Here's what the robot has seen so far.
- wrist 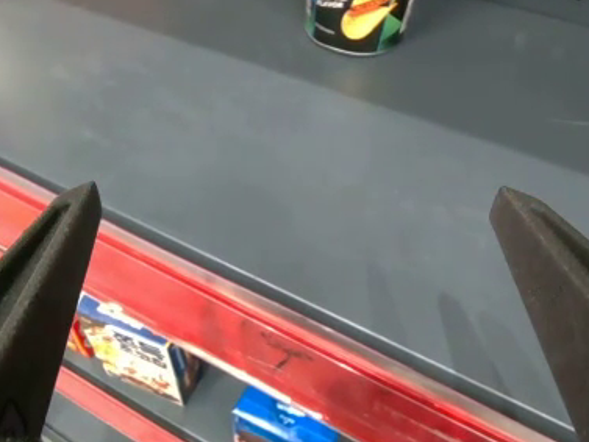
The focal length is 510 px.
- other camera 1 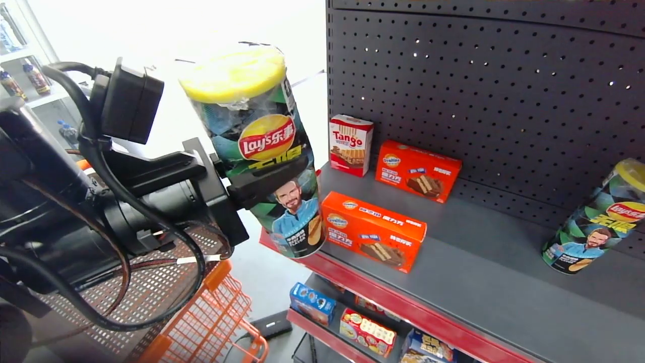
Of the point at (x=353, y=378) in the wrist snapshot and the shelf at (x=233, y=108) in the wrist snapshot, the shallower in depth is the point at (x=353, y=378) in the wrist snapshot.
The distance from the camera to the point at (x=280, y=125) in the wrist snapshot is 31.1 cm.
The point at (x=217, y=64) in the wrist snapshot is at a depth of 34.3 cm.
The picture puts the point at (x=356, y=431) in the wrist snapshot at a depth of 23.4 cm.
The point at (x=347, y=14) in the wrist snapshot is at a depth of 33.0 cm.
